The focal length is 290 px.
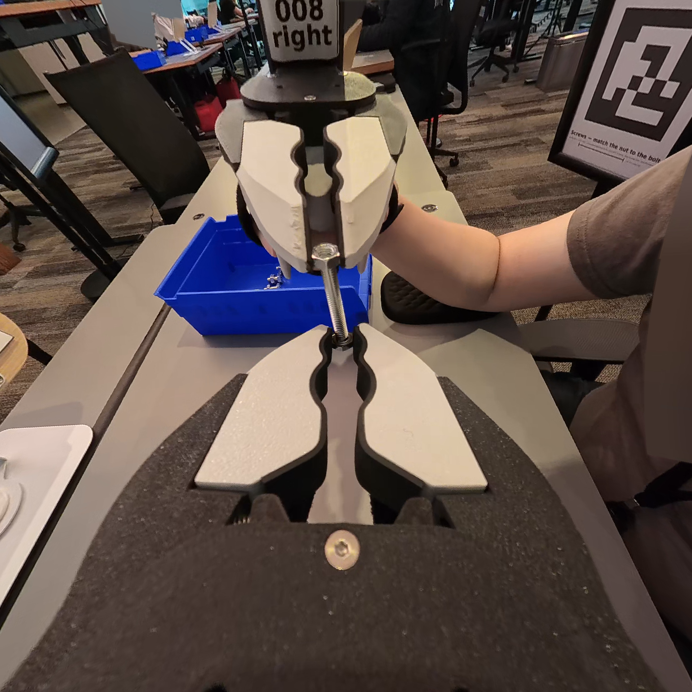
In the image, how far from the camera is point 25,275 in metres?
2.118

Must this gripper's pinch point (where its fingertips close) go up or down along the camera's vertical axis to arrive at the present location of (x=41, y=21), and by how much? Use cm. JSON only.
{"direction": "up", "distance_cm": 182.8}

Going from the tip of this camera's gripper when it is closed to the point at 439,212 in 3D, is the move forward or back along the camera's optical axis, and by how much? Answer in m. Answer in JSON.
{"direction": "forward", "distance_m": 0.488}

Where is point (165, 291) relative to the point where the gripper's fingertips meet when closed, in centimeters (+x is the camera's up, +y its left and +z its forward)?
(7.1, 26.0, 27.6)

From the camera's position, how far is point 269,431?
0.075 metres

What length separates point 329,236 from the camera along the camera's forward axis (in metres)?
0.197

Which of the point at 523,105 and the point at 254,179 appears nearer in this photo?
the point at 254,179

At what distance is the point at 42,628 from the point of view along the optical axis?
0.269 m

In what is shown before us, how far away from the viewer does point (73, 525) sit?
0.322 metres

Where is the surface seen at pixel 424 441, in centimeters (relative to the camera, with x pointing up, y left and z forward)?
(-2.4, -2.0, 7.3)

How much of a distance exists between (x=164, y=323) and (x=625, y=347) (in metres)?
0.802

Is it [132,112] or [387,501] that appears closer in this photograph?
[387,501]

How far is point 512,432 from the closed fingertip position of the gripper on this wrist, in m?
0.284

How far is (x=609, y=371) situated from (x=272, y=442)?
1.456m

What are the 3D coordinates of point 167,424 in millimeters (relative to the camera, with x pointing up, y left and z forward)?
(-105, 239, 389)

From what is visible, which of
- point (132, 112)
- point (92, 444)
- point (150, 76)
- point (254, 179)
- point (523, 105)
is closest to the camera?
point (254, 179)

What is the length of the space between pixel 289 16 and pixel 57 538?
50.3 cm

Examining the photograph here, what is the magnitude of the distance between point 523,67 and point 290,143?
546.7 centimetres

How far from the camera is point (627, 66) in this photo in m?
0.490

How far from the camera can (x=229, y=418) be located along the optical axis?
7.9cm

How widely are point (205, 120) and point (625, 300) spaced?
471.9 centimetres

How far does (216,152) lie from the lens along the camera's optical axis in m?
3.239

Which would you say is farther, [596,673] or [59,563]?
[59,563]

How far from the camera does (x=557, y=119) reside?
2.609 meters

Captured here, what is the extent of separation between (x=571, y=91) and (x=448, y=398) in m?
0.831

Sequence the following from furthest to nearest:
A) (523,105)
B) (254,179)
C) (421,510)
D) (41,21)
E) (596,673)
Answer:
(523,105)
(41,21)
(254,179)
(421,510)
(596,673)

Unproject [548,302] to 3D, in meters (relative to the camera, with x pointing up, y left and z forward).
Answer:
(0.049, -0.232, 0.333)
